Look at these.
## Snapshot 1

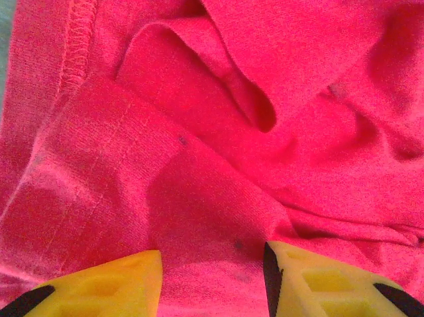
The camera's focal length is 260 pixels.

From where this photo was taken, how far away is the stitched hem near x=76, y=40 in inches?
The depth is 3.3 inches.
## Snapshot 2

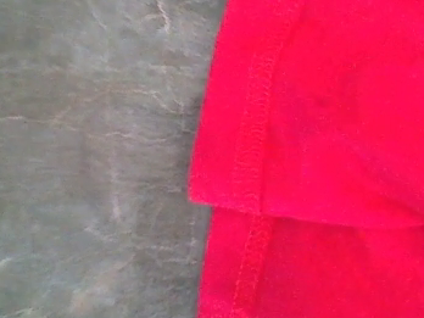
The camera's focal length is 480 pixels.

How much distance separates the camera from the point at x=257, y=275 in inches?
6.6 inches.
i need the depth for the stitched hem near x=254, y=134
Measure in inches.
I'd say 6.2 inches.
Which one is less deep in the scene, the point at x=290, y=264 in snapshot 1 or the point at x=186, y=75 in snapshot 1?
It's the point at x=290, y=264 in snapshot 1.
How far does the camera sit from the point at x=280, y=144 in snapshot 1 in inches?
Close to 4.1 inches.
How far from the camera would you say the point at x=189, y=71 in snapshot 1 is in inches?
Its depth is about 3.8 inches.
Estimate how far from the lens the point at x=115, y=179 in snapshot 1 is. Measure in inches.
Estimated at 3.5 inches.
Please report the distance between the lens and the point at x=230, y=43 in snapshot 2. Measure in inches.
Estimated at 6.3 inches.
